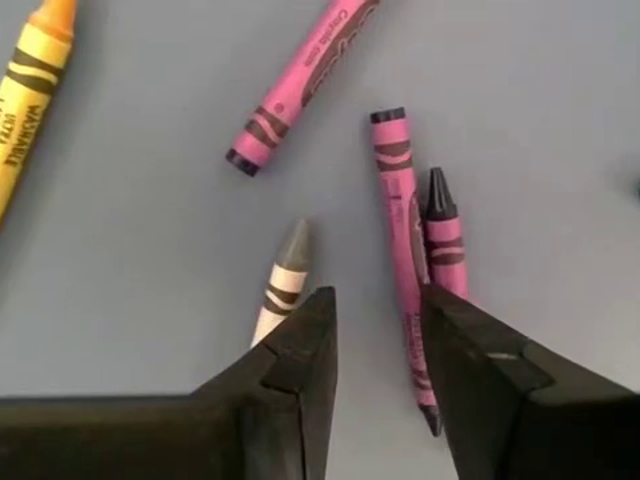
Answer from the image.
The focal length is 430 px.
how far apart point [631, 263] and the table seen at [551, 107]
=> 5.2 cm
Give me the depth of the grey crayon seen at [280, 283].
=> 10.8 cm
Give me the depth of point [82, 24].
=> 9.6 cm
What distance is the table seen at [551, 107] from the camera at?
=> 10.8 cm
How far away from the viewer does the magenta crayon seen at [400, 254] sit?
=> 10.8 cm
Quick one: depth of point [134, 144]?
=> 10.3 cm
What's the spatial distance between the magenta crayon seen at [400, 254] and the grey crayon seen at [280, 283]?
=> 3.1 cm
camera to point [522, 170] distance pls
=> 11.2 cm
